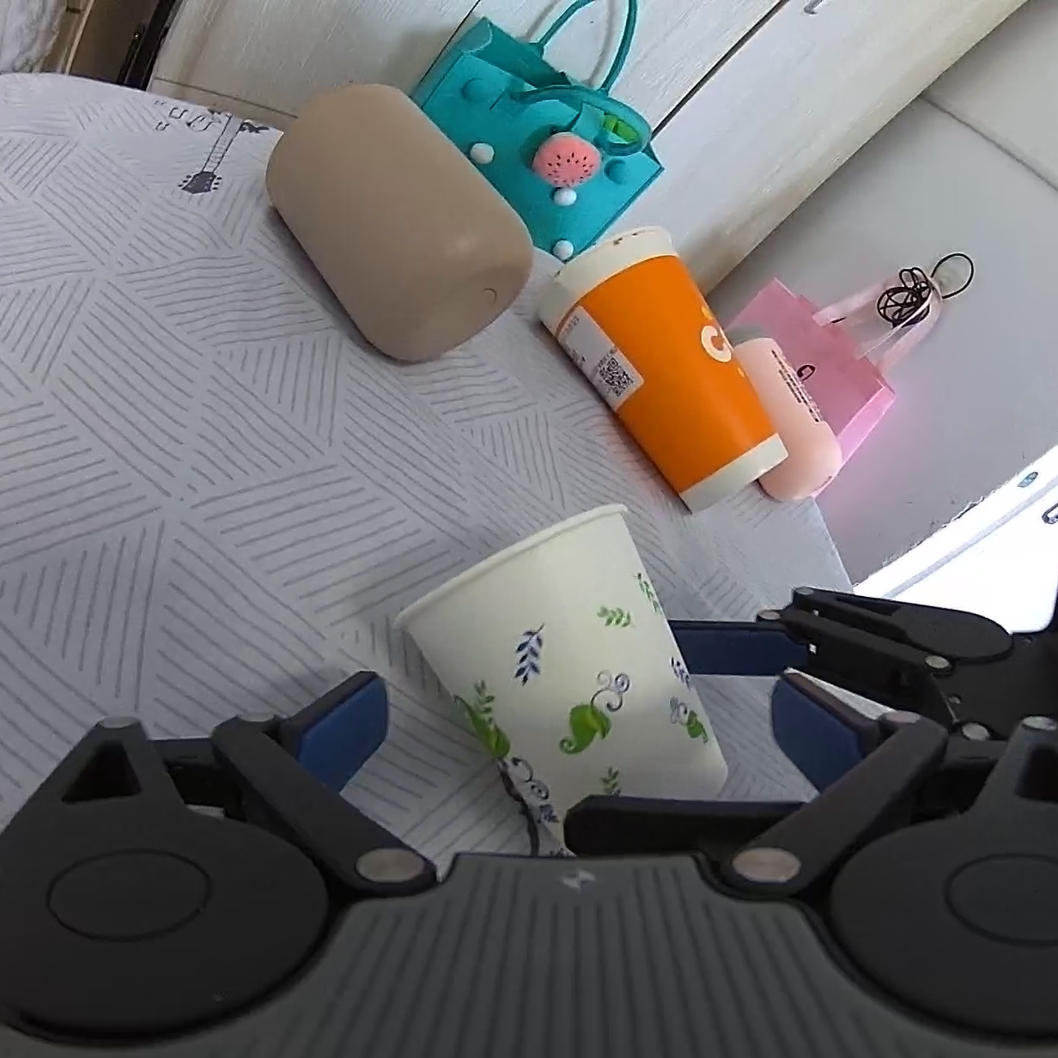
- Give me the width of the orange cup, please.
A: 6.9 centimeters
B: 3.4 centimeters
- A
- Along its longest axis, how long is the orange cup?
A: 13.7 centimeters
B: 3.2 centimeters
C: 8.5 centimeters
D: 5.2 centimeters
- A
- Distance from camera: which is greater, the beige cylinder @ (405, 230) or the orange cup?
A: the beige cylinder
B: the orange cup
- B
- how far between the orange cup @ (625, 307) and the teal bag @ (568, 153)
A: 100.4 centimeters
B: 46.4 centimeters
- B
